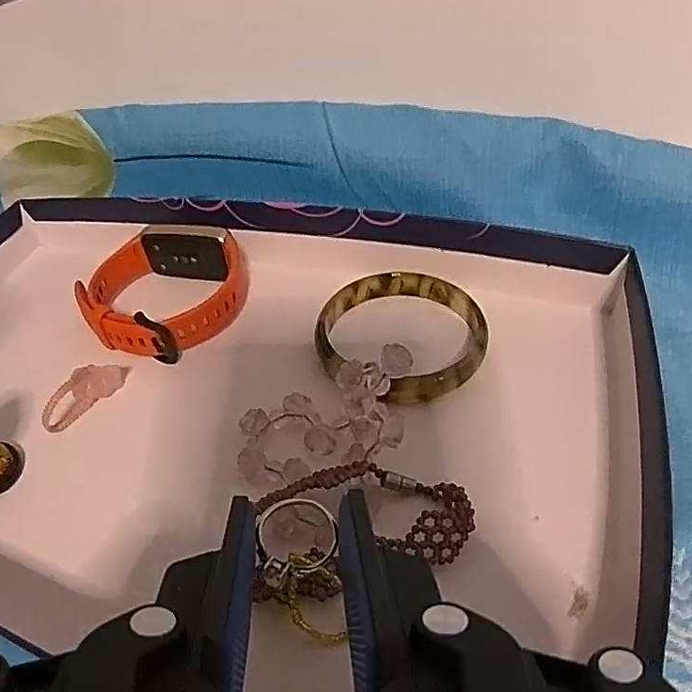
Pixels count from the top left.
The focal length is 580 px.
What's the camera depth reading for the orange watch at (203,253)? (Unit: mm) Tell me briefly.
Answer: It's 236 millimeters away.
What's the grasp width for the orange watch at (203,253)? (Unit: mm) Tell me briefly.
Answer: I'd estimate 66 millimeters.
